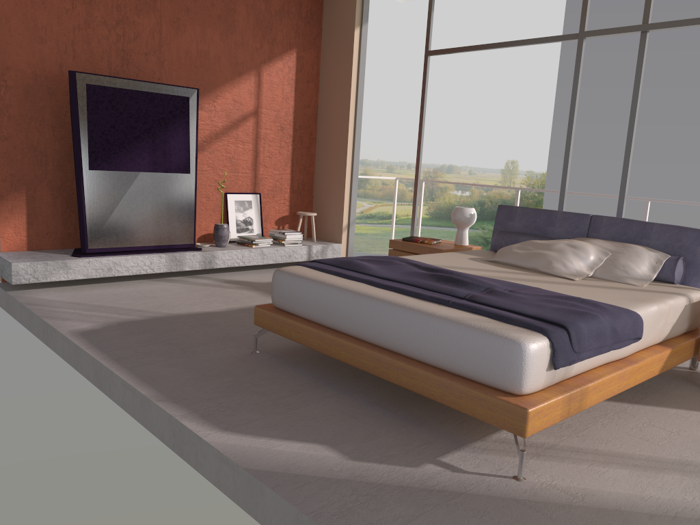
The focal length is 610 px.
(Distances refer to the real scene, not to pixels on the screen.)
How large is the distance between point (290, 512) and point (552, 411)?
3.82 ft

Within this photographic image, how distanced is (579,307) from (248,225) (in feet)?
15.0

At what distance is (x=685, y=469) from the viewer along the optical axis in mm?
2661

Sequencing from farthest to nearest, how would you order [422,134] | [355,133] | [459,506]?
[355,133] → [422,134] → [459,506]

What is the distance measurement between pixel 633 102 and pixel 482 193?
779 inches

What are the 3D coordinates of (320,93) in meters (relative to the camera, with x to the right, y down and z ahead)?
(-0.36, -2.05, 7.36)

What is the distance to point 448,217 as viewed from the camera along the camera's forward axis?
80.0ft

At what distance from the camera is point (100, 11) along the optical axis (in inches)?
218

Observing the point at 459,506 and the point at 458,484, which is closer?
the point at 459,506

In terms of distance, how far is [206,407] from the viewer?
9.84ft

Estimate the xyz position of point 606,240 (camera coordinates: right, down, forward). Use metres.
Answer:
(1.87, -0.16, 4.41)

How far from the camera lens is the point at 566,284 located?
378cm

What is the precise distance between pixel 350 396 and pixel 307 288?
67 cm

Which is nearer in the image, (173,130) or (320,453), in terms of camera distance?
(320,453)

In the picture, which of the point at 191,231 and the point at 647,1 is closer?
the point at 647,1

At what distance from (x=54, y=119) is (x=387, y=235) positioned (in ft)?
63.7

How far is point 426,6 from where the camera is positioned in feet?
75.4

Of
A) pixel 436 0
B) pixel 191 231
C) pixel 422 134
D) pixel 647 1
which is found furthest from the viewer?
pixel 436 0

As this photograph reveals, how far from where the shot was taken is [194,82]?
20.6 feet

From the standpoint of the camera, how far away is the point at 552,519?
2.22m

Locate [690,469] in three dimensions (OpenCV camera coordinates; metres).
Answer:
(1.50, 0.91, 2.67)

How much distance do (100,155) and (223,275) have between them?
5.56ft

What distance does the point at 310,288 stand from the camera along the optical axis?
3481mm
